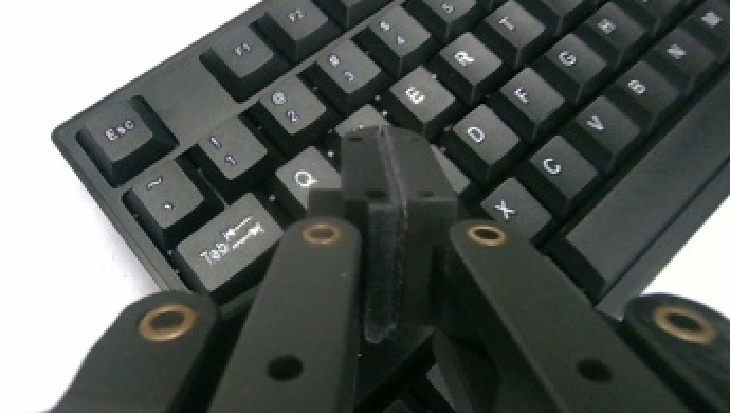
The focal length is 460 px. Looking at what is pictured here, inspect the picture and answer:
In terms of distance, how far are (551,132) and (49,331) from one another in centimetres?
14.0

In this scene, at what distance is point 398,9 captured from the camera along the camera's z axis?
0.131 meters

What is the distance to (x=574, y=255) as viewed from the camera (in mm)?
112

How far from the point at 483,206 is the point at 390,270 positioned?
0.127 ft

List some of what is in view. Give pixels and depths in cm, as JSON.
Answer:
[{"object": "black plastic keyboard", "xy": [489, 92], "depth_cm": 12.9}]

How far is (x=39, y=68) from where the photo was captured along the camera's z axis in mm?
137

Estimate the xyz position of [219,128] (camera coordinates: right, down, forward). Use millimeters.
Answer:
(-36, -20, 113)

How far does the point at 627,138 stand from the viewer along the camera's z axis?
0.123 m

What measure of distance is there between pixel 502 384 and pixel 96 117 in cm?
10.9

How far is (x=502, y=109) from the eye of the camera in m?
0.126

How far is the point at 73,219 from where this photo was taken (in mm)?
122

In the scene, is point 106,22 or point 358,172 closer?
point 358,172

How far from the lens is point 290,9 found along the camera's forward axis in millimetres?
128

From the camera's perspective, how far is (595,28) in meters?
0.135

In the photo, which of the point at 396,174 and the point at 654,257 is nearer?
the point at 396,174

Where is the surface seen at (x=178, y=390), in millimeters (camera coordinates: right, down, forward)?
(-22, 21, 52)

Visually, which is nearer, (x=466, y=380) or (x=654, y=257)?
(x=466, y=380)

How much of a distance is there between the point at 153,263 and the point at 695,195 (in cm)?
13.7
